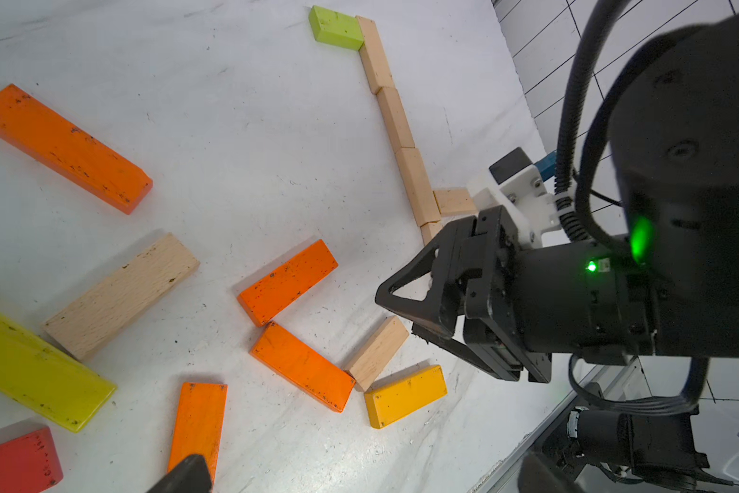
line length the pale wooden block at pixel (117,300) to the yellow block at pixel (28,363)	5.1cm
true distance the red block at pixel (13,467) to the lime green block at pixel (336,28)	44.0cm
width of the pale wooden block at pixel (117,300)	3.0cm
